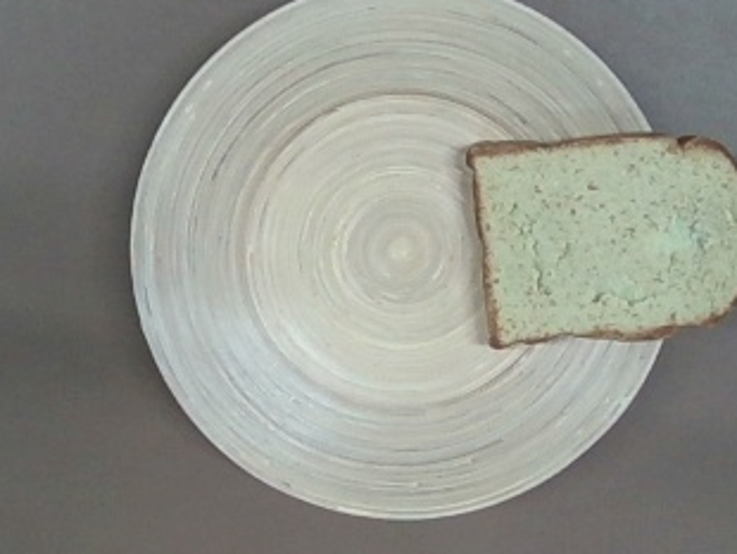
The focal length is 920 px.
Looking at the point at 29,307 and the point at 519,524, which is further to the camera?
the point at 519,524

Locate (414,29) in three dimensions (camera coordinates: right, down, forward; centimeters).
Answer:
(2.4, -13.0, 48.6)

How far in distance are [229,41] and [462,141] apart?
0.451 ft

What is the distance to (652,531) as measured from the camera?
1.897 feet

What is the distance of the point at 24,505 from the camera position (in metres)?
0.566

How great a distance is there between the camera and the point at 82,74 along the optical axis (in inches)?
20.31

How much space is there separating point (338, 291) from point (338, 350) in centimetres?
3.5

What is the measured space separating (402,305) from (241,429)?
11.7 centimetres

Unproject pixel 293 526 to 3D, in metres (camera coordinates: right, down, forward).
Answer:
(-0.047, 0.156, 0.574)

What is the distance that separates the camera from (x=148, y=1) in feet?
1.670

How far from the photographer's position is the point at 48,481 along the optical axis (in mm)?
563

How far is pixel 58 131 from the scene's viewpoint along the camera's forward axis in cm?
52.2

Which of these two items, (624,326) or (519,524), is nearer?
(624,326)

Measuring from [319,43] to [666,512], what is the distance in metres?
0.355

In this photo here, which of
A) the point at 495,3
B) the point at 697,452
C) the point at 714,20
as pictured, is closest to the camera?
the point at 495,3

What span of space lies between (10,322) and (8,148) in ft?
0.336

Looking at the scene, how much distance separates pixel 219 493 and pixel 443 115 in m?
0.267

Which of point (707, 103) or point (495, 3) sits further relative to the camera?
point (707, 103)

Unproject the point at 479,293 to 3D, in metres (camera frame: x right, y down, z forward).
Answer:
(0.064, 0.010, 0.535)

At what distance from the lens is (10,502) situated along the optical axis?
56.5 cm

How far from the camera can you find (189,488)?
0.567 m

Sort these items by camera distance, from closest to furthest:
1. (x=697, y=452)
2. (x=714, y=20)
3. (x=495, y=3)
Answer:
(x=495, y=3) < (x=714, y=20) < (x=697, y=452)

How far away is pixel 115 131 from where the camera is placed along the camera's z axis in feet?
1.718
